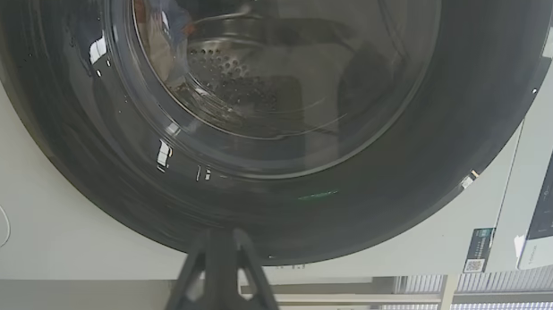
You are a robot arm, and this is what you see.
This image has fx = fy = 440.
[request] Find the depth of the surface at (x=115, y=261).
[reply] 53.0 centimeters
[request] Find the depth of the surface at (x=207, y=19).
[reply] 40.9 centimeters
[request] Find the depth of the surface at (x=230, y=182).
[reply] 46.2 centimeters
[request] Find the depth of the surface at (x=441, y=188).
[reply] 43.2 centimeters
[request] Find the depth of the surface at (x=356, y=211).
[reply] 45.3 centimeters
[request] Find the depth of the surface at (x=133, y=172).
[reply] 44.3 centimeters
